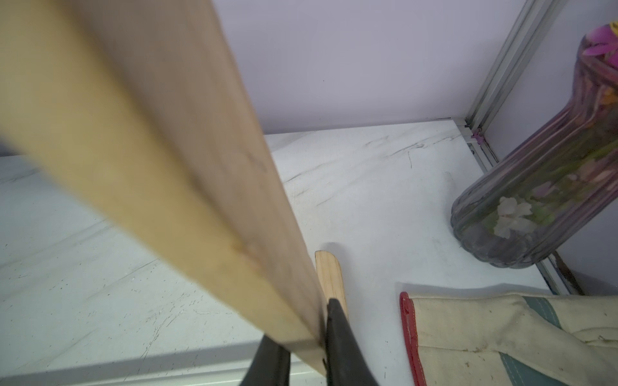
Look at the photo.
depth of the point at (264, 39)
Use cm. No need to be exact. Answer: 34 cm
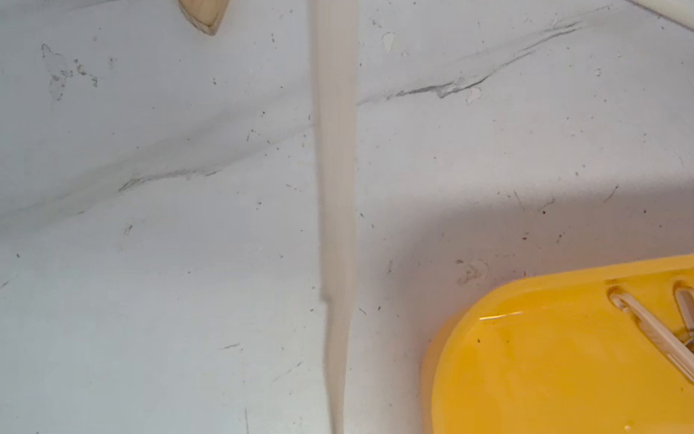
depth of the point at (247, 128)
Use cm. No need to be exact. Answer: 27 cm
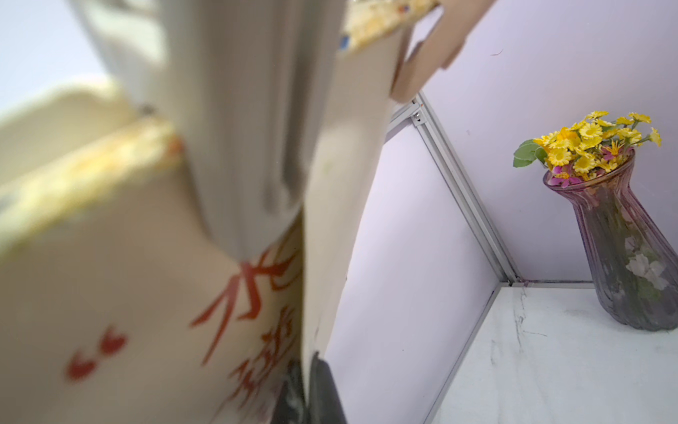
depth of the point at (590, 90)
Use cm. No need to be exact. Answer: 49 cm
